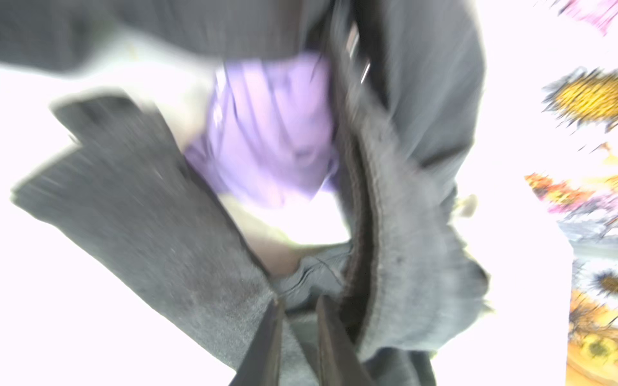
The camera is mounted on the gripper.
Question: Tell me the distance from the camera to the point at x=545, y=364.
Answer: 49.4 cm.

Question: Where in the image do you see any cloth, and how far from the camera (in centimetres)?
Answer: x=267, y=133, 15.3 cm

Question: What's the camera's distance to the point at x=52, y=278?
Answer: 13.7 cm.

